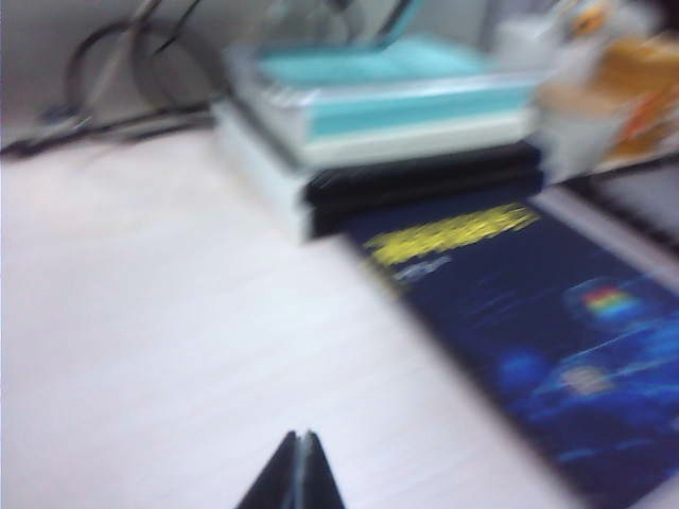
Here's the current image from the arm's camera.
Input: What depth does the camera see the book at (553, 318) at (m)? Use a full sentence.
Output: Along the camera's viewing axis, the book at (553, 318) is 0.313m out.
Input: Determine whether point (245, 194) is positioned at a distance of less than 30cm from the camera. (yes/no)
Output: no
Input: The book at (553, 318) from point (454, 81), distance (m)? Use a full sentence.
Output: Measured in 3D, the distance from the book at (553, 318) to point (454, 81) is 0.244m.
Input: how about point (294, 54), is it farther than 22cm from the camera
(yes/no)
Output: yes
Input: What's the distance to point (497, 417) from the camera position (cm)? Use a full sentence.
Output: The estimated depth of point (497, 417) from the camera is 26.8cm.
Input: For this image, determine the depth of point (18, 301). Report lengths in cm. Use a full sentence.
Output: From the viewpoint of this photo, point (18, 301) is 30.3cm away.
